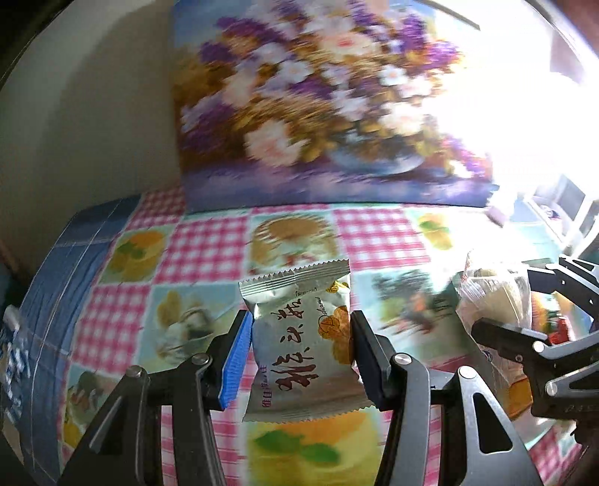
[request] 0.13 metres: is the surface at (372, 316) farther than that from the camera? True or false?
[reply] true
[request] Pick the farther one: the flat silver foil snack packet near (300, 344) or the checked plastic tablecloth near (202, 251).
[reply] checked plastic tablecloth
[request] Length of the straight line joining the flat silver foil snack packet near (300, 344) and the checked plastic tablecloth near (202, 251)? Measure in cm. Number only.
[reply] 23.2
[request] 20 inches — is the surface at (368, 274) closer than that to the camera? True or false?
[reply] true
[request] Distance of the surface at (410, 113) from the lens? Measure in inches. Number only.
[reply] 10.8
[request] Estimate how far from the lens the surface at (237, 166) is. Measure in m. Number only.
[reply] 0.315
